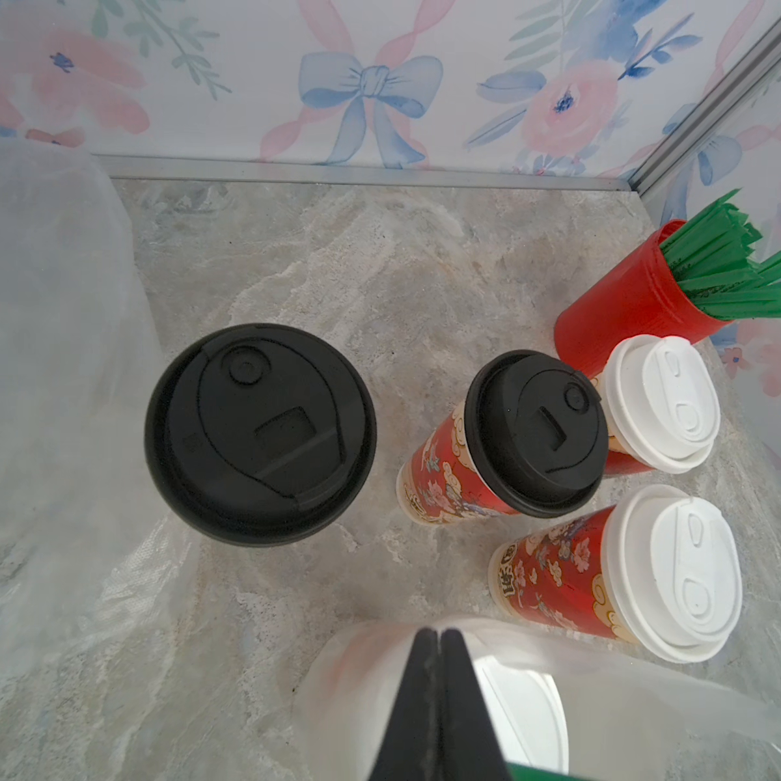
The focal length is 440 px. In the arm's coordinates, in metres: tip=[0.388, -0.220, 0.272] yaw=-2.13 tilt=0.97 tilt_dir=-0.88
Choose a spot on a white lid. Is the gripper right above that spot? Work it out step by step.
White lid: pixel (670, 557)
Spot straight below the gripper: (299, 622)
Error right in the picture: about 0.161 m
Error up in the picture: about 0.029 m
Picture right, in the arm's axes = (cos(yaw), sin(yaw)) = (cos(-2.13), sin(-2.13)) = (-0.531, -0.848)
Picture up, in the arm's axes = (-sin(yaw), cos(yaw)) = (0.848, -0.531)
Move = error right * picture right + error up * picture up = 0.161 * (-0.531, -0.848) + 0.029 * (0.848, -0.531) = (-0.061, -0.152) m
Goal = tip + move = (0.388, -0.220) + (-0.061, -0.152) = (0.327, -0.372) m
Distance to move = sqrt((-0.061)^2 + (-0.152)^2) = 0.164 m
Lined up (within 0.02 m)? 0.164 >= 0.02, so no
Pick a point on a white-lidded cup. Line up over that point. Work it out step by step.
White-lidded cup: pixel (661, 405)
Spot straight below the gripper: (299, 622)
Error right in the picture: about 0.179 m
Error up in the picture: about 0.113 m
Picture right, in the arm's axes = (cos(yaw), sin(yaw)) = (cos(-2.13), sin(-2.13)) = (-0.531, -0.848)
Picture up, in the arm's axes = (-sin(yaw), cos(yaw)) = (0.848, -0.531)
Move = error right * picture right + error up * picture up = 0.179 * (-0.531, -0.848) + 0.113 * (0.848, -0.531) = (0.001, -0.212) m
Goal = tip + move = (0.388, -0.220) + (0.001, -0.212) = (0.389, -0.432) m
Distance to move = sqrt(0.001^2 + (-0.212)^2) = 0.212 m
Lined up already (within 0.02 m)? 0.212 >= 0.02, so no
